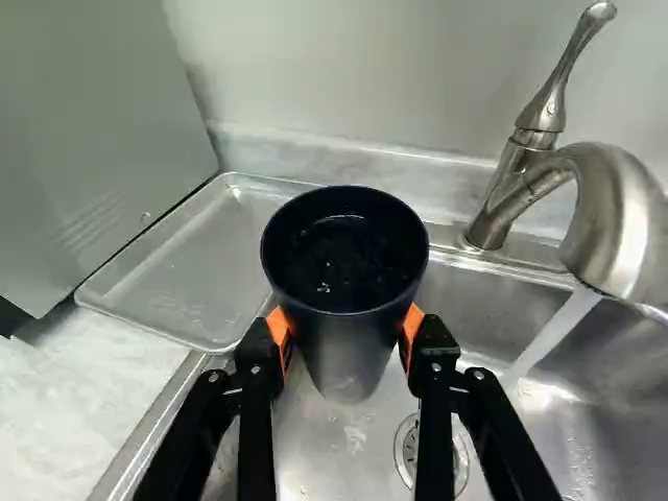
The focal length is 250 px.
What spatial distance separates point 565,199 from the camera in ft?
1.229

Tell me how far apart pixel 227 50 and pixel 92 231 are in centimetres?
33.4

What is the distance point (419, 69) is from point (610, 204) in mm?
317

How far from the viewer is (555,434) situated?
383 mm

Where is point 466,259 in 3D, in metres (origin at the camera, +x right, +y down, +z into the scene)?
(0.178, -0.002, 0.366)

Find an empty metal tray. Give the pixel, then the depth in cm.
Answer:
[188, 267], 35.5 cm

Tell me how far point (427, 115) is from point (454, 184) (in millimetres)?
115

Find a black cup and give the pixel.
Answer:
(344,360)

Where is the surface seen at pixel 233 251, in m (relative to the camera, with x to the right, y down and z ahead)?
(-0.167, -0.014, 0.379)

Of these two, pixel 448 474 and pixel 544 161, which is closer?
pixel 448 474

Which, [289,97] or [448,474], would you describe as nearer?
[448,474]

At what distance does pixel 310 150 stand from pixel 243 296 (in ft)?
0.919

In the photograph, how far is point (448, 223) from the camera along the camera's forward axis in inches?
16.37

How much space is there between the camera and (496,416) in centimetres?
10.0

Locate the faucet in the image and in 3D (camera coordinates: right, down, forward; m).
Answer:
[617, 219], at (0.141, -0.021, 0.126)

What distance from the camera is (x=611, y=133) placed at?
328 mm

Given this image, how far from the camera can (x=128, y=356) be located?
0.860 ft

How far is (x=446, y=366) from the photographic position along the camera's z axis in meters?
0.124

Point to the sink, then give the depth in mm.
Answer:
(585, 418), 386 mm

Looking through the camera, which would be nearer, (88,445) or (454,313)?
(88,445)

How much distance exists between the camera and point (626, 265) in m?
0.120
